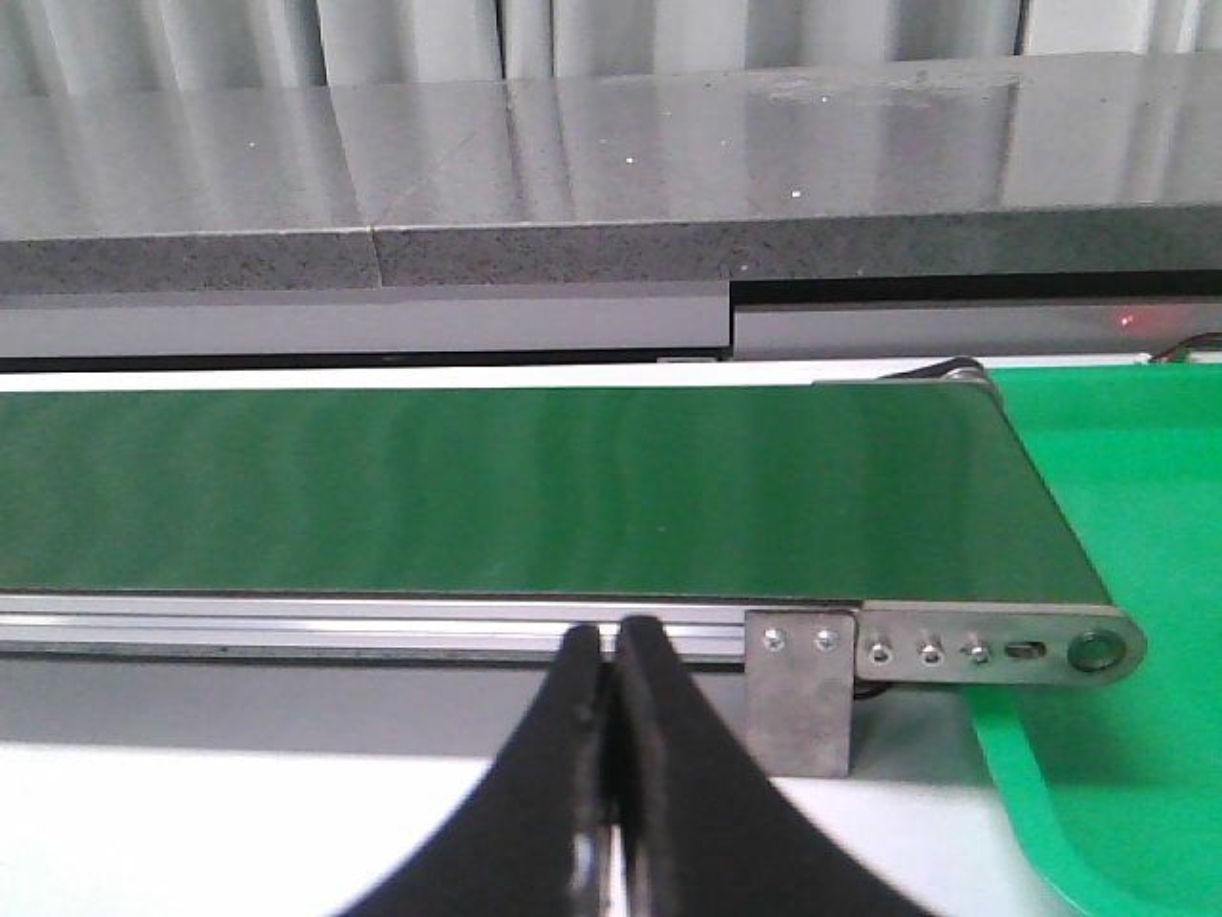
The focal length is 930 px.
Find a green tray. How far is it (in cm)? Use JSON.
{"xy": [1110, 772], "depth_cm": 30.2}
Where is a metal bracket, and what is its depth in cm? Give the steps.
Location: (799, 648)
Edge pixels: (747, 692), (852, 692)
Apparent span = 852 - 747 = 105 px
Real span ~ 3.3 cm
Depth = focal length * real span / apparent span = 930 * 3.3 / 105 = 29.2 cm
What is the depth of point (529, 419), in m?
0.399
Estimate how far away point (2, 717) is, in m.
0.369
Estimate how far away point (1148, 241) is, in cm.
53.2
